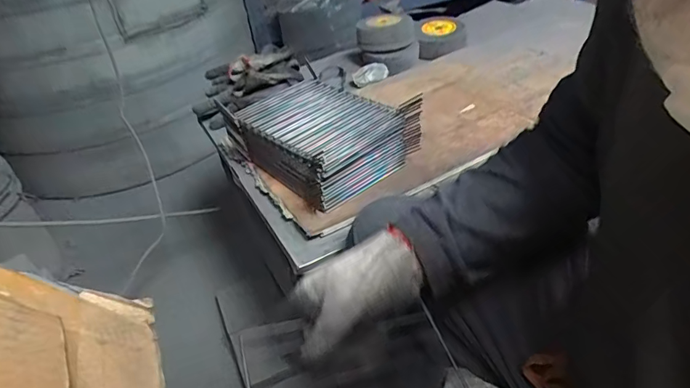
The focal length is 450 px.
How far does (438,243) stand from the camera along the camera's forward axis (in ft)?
1.428

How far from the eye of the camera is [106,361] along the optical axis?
0.249 m

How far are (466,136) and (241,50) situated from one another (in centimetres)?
152.8

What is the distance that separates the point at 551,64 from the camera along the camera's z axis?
1037mm

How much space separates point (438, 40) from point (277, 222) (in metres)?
0.733

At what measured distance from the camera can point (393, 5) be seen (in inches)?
89.76

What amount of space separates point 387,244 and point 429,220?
4.9 centimetres

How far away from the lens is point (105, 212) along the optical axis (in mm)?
1642

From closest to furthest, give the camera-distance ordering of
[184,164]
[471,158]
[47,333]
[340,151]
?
[47,333] → [340,151] → [471,158] → [184,164]

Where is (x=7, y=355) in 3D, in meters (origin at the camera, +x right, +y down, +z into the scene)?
(-0.147, 0.070, 0.197)

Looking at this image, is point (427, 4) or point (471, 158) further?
point (427, 4)

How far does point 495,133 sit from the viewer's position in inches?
33.86

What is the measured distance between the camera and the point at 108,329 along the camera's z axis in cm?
26.9

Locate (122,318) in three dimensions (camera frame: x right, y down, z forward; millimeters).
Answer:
(-140, 78, 285)

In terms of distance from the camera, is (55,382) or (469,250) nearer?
(55,382)

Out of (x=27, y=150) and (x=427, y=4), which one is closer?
(x=27, y=150)

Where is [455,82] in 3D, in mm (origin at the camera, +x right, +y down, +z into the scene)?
(256, -257, 1049)

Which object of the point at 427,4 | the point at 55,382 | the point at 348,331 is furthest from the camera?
the point at 427,4

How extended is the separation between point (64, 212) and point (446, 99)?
138.0cm

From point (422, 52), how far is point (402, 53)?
6.7 centimetres

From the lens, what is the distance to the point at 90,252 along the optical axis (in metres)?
1.363

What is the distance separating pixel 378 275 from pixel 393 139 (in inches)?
15.07

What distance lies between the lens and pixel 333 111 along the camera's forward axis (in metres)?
0.799
